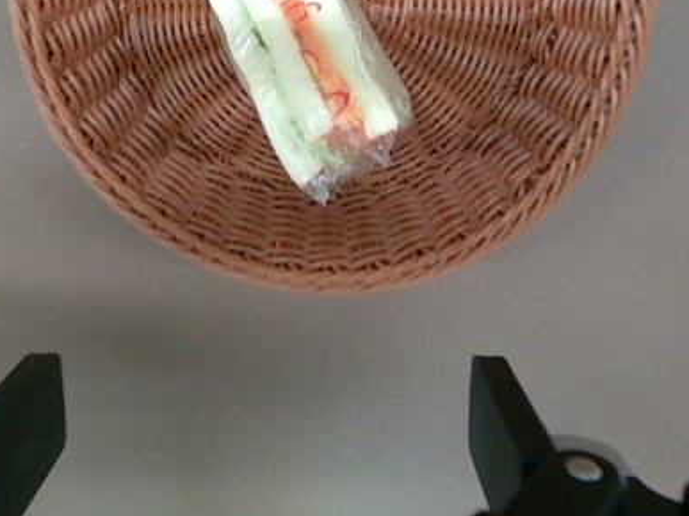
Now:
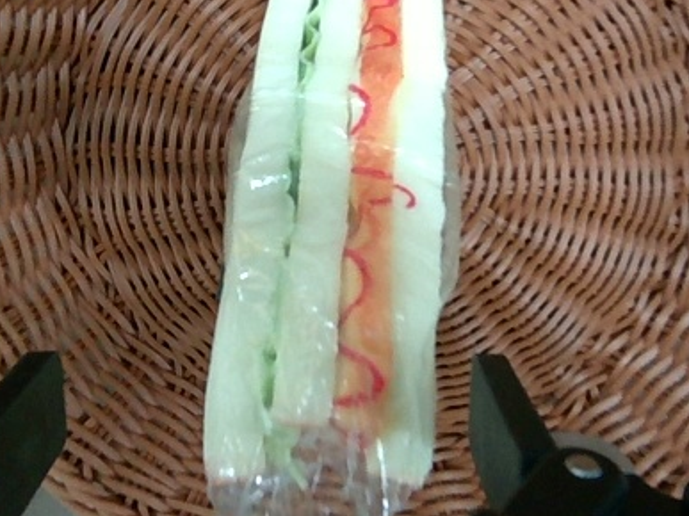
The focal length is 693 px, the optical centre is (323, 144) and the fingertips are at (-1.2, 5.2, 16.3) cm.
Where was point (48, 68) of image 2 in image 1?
[109, 43]
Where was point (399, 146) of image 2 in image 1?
out of view
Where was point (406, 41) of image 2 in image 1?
out of view
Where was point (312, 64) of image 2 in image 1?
out of view
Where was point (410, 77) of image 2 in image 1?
out of view
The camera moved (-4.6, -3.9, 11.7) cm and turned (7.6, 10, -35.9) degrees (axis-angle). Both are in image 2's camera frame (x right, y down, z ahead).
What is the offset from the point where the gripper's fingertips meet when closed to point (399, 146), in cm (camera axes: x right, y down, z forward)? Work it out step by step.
Match in image 1: out of view, so can't triangulate
Depth by eye: about 16.6 cm
Right of the camera = (x - centre x) * depth / focal length = (399 - 323) * 16.6 / 693 = 1.8 cm
Down from the camera = (y - centre y) * depth / focal length = (146 - 144) * 16.6 / 693 = 0.0 cm
Offset = (right, down, depth) - fingertips = (1.8, 0.0, 16.6) - (-1.2, 5.2, 16.3) = (3.0, -5.2, 0.3) cm
Would the fingertips close on that exact spot? no
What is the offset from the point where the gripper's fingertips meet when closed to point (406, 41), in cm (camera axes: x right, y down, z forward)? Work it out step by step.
Match in image 1: out of view, so can't triangulate
Depth by eye: about 18.2 cm
Right of the camera = (x - centre x) * depth / focal length = (406 - 323) * 18.2 / 693 = 2.2 cm
Down from the camera = (y - centre y) * depth / focal length = (41 - 144) * 18.2 / 693 = -2.7 cm
Offset = (right, down, depth) - fingertips = (2.2, -2.7, 18.2) - (-1.2, 5.2, 16.3) = (3.4, -7.9, 1.9) cm
Would the fingertips close on that exact spot? no
